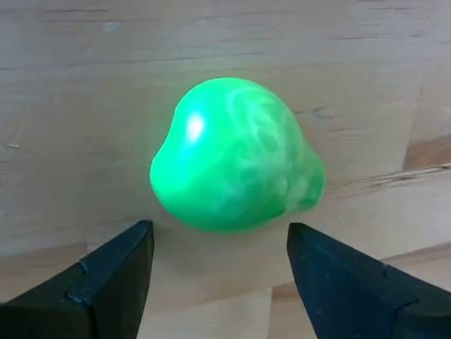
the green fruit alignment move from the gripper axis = Right: 0.0 in, then up: 1.4 in.
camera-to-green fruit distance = 3.1 in.
